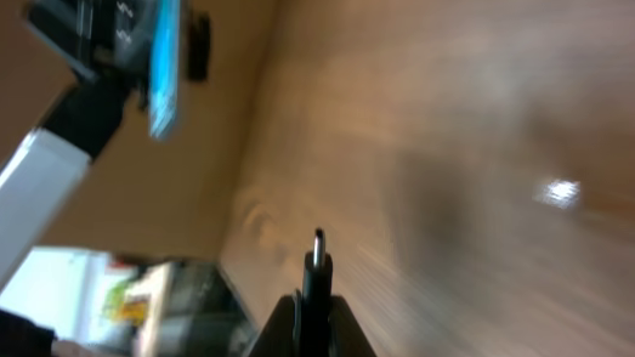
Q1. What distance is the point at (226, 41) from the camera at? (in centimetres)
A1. 86.7

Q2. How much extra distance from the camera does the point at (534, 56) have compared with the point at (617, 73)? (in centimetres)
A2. 5.8

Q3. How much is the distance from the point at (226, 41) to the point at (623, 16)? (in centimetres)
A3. 74.2

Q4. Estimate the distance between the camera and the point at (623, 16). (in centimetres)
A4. 29.3

